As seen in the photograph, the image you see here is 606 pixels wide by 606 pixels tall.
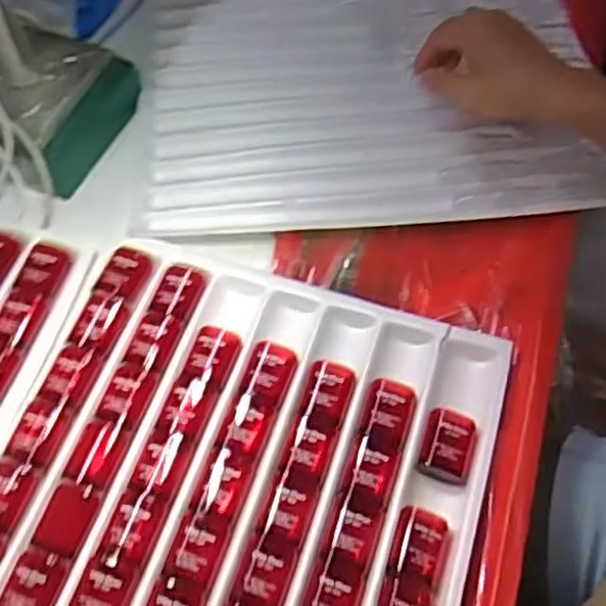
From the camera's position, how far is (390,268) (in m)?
0.554

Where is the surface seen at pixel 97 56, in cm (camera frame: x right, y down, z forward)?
(-17.0, -20.4, 61.0)

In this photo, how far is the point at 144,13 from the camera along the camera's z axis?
0.702 meters

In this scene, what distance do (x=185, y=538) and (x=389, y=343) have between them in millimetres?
193

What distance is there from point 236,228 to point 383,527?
0.249m

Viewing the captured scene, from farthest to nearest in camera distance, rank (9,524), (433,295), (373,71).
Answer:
(373,71) > (433,295) > (9,524)

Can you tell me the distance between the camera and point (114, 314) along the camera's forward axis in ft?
1.698

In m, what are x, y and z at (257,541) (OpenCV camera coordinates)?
(-0.027, 0.141, 0.435)

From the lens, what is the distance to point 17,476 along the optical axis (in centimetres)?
45.6

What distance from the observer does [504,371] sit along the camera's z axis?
0.502m

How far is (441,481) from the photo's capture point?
460 millimetres

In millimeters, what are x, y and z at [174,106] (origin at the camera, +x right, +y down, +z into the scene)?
(-112, -170, 639)

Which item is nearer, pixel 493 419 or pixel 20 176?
pixel 493 419

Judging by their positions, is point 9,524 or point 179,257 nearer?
point 9,524

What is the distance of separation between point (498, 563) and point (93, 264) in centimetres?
36.1

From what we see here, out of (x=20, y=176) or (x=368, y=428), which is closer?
(x=368, y=428)

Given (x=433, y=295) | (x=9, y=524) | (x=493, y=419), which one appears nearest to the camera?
(x=9, y=524)

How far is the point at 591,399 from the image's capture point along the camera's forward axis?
3.016 ft

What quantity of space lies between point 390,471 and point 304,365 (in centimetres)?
9.2

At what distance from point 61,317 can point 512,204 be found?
34.5 centimetres

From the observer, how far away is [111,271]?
0.527 meters

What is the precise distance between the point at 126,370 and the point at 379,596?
8.47 inches

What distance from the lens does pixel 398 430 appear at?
0.469 metres
